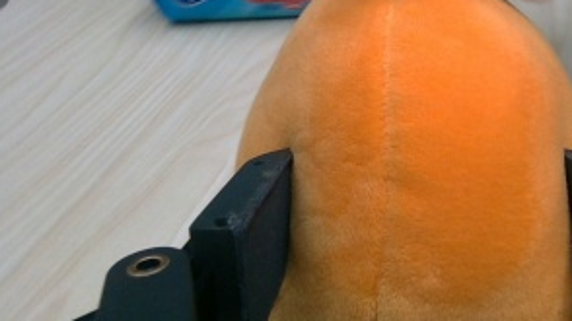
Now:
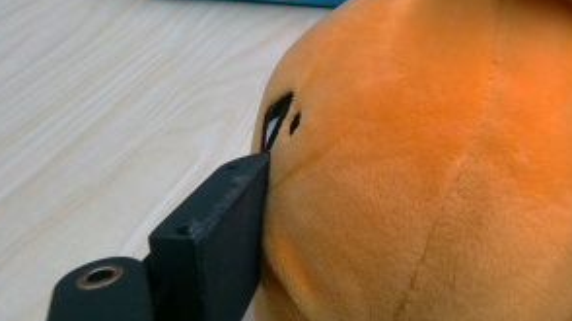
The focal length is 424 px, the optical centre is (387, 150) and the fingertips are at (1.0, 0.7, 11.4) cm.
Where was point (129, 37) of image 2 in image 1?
[153, 65]
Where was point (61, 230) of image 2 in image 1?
[114, 237]
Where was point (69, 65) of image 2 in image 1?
[103, 94]
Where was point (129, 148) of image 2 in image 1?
[165, 161]
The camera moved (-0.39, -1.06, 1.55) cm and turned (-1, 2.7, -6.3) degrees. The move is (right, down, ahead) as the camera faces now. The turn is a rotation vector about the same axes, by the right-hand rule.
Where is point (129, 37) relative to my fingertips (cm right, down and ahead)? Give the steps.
Match in image 1: (153, 65)
Lens distortion: small
With the camera's turn undone = (153, 65) rotated by (1, -2.7, 6.3) degrees = (137, 28)
Shift in y = 28 - 37 = -9 px, too small to triangulate
Depth: about 25.6 cm
Right of the camera = (x - centre x) * depth / focal length = (129 - 387) * 25.6 / 424 = -15.6 cm
Down from the camera = (y - centre y) * depth / focal length = (37 - 150) * 25.6 / 424 = -6.8 cm
From the fingertips = (right, down, depth) - fingertips = (-15.6, -6.8, 25.6) - (1.0, 0.7, 11.4) = (-16.6, -7.5, 14.2) cm
Between the fingers? no
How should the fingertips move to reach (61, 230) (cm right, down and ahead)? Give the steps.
Match in image 1: (114, 237)
Lens distortion: small
With the camera's turn undone = (114, 237) rotated by (1, -2.7, 6.3) degrees = (78, 200)
Shift in y = 200 - 230 = -30 px
Pixels from centre = 200 - 150 = 50 px
Depth = (focal length * move down - pixels from centre * move ahead) / shift = (424 * (-1.06) - 50 * 1.55) / (-30) = (-449.44 - 77.5) / (-30) = -526.94 / (-30) = 17.6 cm
Right of the camera: about -13.7 cm
Down from the camera: about 3.4 cm
From the fingertips = (right, down, depth) - fingertips = (-13.7, 3.4, 17.6) - (1.0, 0.7, 11.4) = (-14.7, 2.7, 6.2) cm
Between the fingers? no
